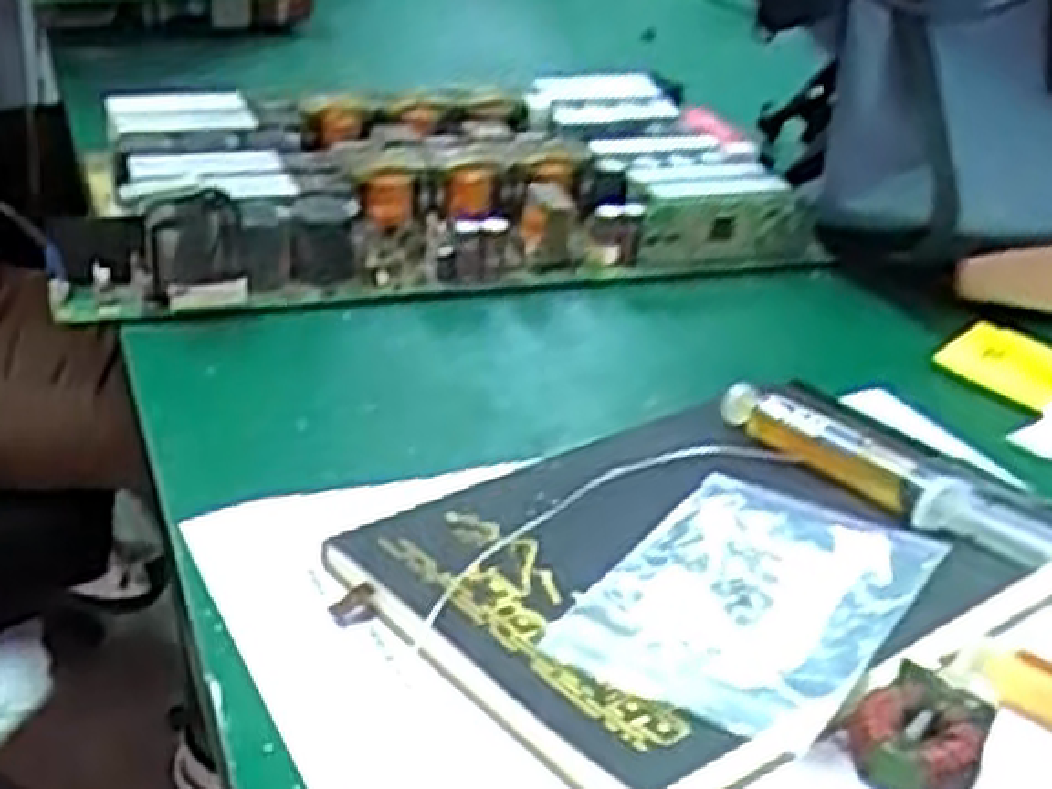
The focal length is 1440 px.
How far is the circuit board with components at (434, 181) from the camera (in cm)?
72.5
